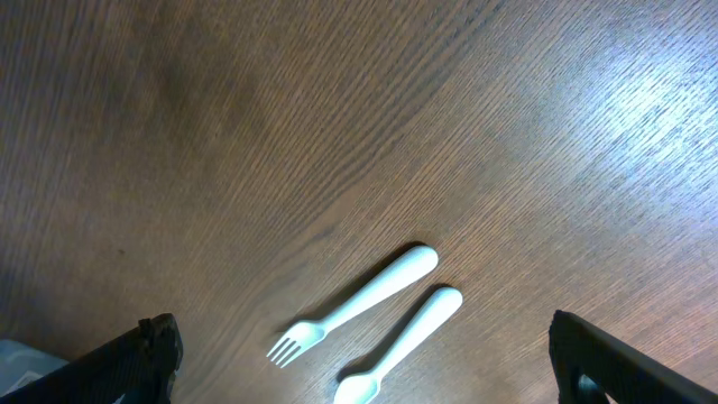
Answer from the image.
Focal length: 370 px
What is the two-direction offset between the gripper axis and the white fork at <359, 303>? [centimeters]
Shift 0.2 cm right and 10.6 cm down.
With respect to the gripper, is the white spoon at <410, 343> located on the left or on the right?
Right.
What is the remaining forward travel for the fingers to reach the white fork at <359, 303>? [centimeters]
Around 13.7 cm forward.
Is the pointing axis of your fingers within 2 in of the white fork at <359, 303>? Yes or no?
No.
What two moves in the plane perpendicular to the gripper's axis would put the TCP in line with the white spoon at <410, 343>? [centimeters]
Move 4.1 cm right and 14.5 cm down.
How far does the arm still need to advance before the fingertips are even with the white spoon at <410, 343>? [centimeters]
Approx. 13.7 cm.
